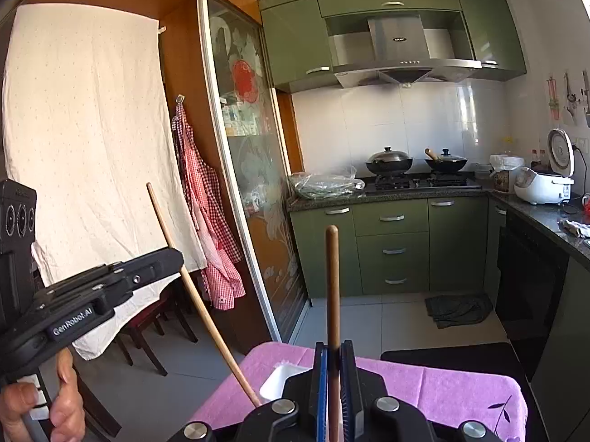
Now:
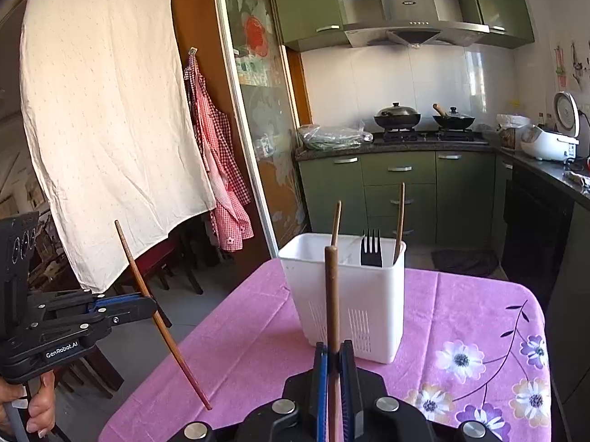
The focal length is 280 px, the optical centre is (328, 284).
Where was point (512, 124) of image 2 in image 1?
[505, 166]
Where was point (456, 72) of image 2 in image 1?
[448, 110]
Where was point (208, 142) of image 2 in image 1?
[196, 198]
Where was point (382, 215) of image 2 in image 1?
[375, 265]
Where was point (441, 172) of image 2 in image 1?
[433, 219]
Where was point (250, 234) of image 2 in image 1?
[242, 292]
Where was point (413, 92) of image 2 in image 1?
[405, 134]
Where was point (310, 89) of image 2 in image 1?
[301, 134]
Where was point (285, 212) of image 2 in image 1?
[276, 266]
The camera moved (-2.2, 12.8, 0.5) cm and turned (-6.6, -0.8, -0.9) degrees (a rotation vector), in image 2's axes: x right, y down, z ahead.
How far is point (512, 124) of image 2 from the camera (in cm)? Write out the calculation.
Same point in image 1: (505, 166)
Lens distortion: too large to triangulate
Depth ≈ 112.4 cm
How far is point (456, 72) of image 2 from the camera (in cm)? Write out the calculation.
Same point in image 1: (448, 110)
Lens distortion: too large to triangulate
Depth ≈ 148.4 cm
